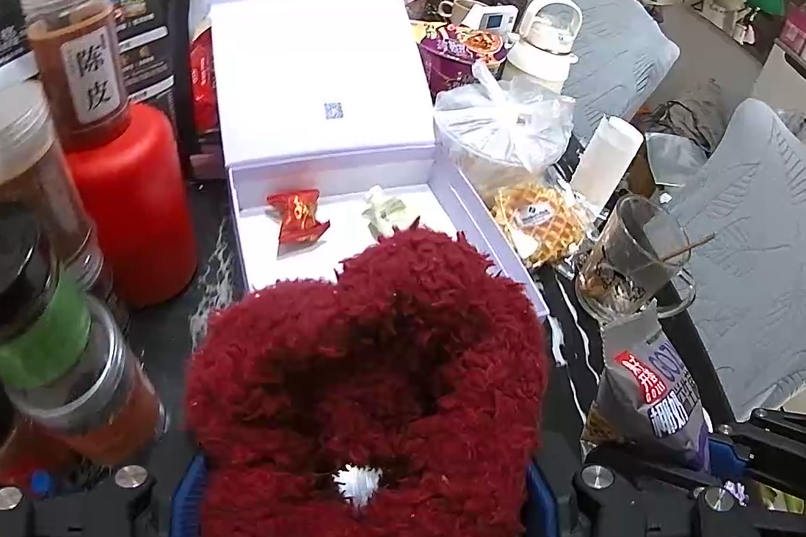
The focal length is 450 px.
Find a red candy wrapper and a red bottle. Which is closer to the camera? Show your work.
Red candy wrapper: at (298, 213), depth ~ 40.9 cm
Red bottle: at (133, 205), depth ~ 28.5 cm
Comparison: 28.5 < 40.9
Answer: red bottle
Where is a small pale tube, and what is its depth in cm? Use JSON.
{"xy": [385, 209], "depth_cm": 43.3}
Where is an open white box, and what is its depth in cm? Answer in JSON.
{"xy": [334, 127], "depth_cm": 43.1}
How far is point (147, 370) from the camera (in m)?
0.331
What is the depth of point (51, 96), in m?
0.224
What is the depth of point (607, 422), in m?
0.126
